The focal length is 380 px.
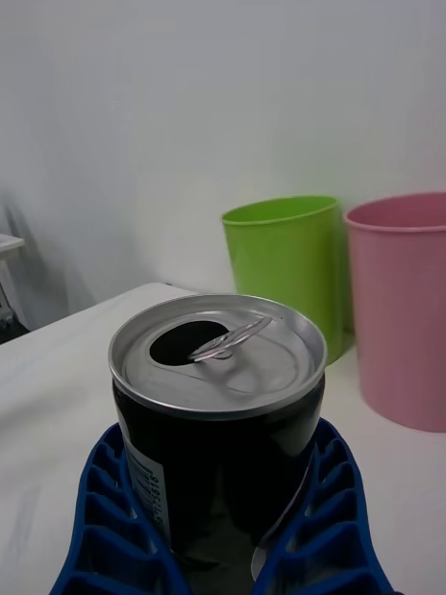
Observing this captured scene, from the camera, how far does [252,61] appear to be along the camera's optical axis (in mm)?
553

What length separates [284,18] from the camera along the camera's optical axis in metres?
0.49

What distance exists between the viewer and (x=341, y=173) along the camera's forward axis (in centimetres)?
52.3

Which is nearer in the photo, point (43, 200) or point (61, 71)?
point (61, 71)

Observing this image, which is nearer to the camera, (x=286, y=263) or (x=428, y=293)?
(x=428, y=293)

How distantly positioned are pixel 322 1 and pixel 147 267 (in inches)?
29.01

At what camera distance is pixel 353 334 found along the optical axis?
0.61 metres

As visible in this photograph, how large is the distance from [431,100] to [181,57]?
1.420ft

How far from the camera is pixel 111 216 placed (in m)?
1.09

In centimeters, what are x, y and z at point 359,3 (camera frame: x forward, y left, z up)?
(42.5, -15.4, 33.3)

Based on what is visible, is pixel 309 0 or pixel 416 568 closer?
pixel 416 568

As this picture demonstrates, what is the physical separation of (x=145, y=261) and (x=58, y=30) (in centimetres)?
60.1

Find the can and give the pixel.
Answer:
(217, 401)

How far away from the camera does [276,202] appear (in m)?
0.59

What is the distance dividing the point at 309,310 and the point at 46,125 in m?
1.11

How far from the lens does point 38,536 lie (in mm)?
358

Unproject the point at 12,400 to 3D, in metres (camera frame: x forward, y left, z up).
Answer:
(0.595, 0.336, -0.165)

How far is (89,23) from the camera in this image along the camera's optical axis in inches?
31.40
